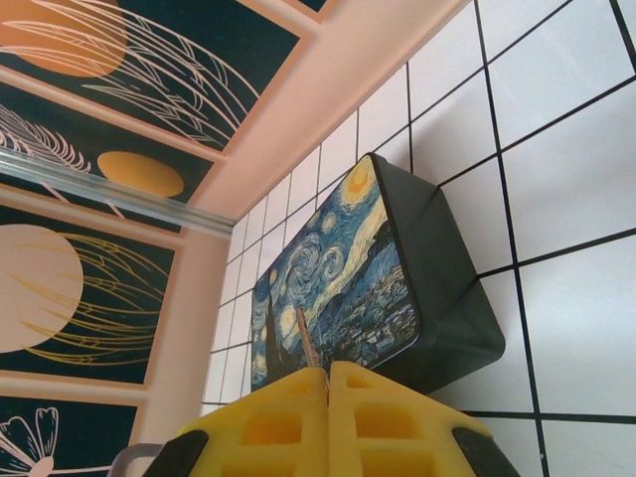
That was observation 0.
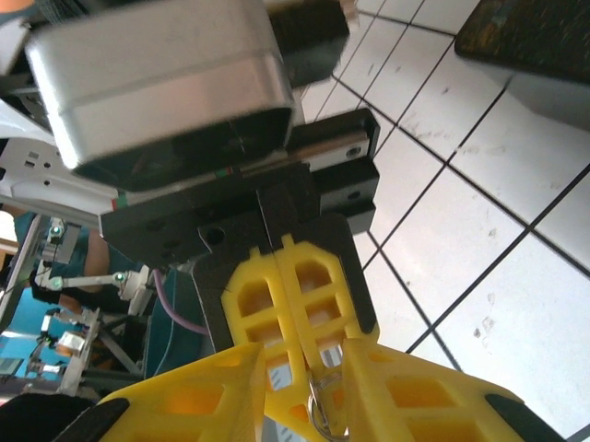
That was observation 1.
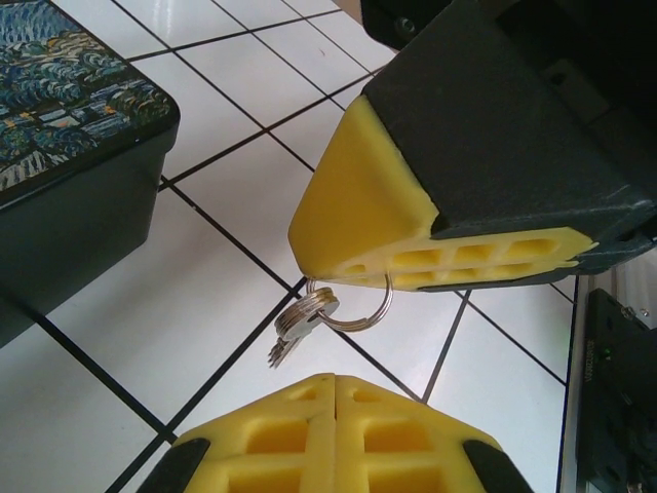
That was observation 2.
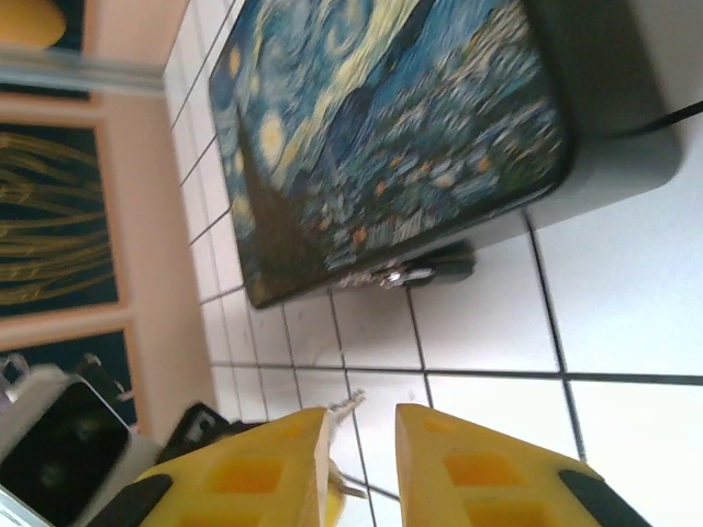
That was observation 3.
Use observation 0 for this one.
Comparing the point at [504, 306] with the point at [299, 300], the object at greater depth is the point at [299, 300].
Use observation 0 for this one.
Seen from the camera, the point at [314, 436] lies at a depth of 6.2 centimeters.
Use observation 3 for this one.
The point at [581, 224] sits 19.5 centimeters from the camera.
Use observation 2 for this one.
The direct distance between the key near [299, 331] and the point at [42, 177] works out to 9.0 centimeters.
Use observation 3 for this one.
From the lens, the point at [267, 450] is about 7.2 centimeters away.
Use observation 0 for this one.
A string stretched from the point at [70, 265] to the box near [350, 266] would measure 74.5 centimeters.
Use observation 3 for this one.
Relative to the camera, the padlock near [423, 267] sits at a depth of 22.2 centimeters.
